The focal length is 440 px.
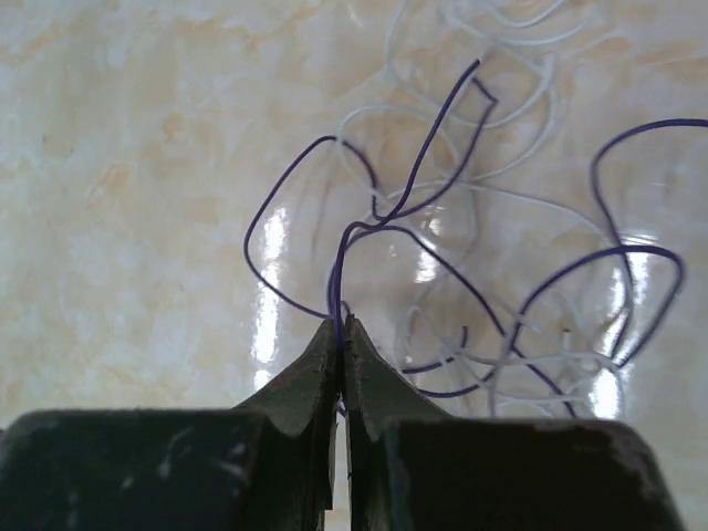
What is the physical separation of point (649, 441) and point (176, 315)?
222mm

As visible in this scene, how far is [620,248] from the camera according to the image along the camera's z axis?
158mm

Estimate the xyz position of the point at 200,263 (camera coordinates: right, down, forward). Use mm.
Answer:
(-79, -3, 225)

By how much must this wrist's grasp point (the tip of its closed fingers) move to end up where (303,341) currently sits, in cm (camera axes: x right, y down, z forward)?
(-2.0, 1.4, 5.8)

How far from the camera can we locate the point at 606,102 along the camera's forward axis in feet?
0.51

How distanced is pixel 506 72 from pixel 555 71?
0.70 inches

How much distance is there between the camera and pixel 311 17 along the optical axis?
193 millimetres

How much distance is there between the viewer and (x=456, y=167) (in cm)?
17.6

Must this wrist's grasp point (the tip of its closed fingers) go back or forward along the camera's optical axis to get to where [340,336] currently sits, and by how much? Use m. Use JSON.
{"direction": "back", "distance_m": 0.021}

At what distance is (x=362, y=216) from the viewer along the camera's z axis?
19.2 centimetres

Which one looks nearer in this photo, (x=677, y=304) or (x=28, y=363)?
(x=677, y=304)

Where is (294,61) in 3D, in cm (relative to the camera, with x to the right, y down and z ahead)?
(-2.7, -9.5, 19.7)

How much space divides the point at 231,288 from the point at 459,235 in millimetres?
115

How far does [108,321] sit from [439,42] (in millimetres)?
229

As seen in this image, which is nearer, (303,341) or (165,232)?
(303,341)

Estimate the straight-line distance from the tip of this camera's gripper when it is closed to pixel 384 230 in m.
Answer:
0.06

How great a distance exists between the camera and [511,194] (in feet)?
0.56

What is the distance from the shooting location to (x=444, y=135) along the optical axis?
177mm

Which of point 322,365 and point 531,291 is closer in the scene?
point 322,365

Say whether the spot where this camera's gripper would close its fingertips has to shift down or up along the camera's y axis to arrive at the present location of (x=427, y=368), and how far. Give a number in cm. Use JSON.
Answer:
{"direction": "down", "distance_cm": 2.3}

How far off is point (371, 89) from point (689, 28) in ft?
0.37

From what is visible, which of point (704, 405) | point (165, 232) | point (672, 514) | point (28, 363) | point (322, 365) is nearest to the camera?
point (672, 514)

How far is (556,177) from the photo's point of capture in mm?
164

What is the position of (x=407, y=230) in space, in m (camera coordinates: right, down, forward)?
(0.023, -0.016, 0.185)

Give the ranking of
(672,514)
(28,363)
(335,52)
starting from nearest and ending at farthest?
(672,514)
(335,52)
(28,363)

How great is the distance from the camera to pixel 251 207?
0.693 feet

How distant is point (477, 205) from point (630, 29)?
80 mm
